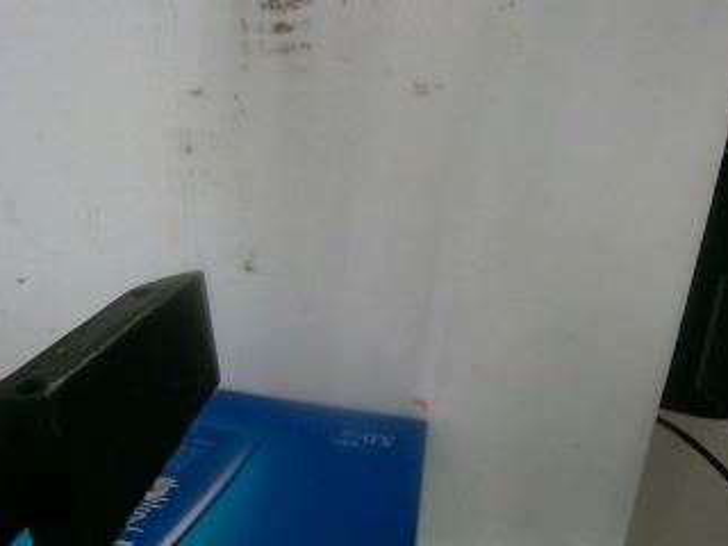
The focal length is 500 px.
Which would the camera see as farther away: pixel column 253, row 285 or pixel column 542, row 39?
pixel column 253, row 285
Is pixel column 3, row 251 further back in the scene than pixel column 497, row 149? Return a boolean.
true
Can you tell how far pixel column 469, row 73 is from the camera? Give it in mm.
254 mm
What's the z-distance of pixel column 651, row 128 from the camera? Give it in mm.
244 mm
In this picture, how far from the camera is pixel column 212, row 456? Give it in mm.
263 mm
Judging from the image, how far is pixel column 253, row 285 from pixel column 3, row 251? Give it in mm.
164 mm
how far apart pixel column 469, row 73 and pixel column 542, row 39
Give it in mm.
40 mm
